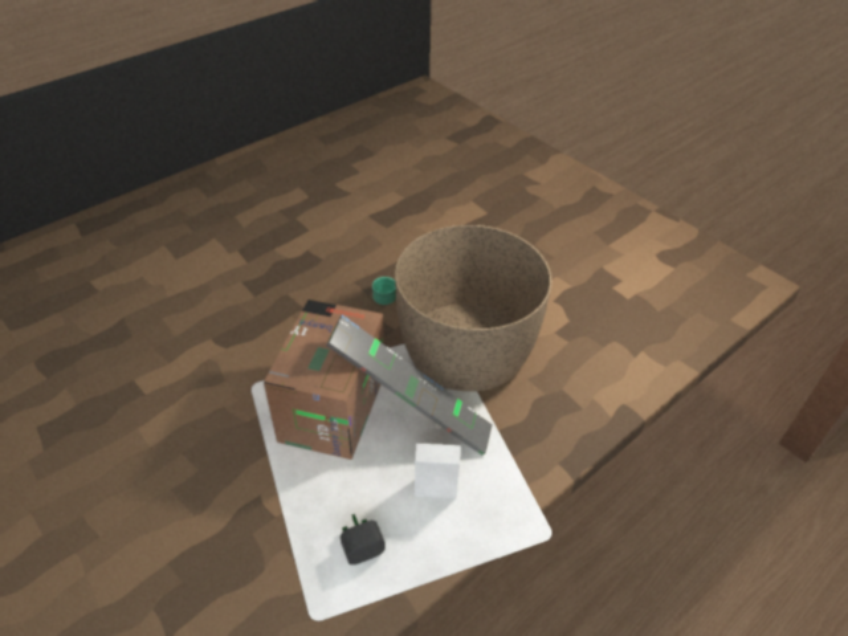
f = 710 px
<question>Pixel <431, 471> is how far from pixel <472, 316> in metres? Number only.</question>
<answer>0.298</answer>
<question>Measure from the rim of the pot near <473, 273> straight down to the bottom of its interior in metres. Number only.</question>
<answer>0.129</answer>
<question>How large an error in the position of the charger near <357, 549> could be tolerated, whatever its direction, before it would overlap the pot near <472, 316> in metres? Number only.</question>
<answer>0.203</answer>
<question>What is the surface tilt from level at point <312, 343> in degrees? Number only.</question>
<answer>0</answer>
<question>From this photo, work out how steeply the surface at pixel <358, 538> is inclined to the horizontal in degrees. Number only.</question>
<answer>1</answer>
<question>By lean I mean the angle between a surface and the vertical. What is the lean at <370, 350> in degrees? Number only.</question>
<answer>53</answer>
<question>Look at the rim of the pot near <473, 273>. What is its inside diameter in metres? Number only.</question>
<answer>0.188</answer>
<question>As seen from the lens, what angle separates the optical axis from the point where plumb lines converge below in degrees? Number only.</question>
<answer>44</answer>
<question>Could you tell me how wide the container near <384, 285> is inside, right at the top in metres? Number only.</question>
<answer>0.032</answer>
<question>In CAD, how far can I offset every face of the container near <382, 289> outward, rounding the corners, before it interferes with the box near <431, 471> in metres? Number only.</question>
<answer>0.289</answer>
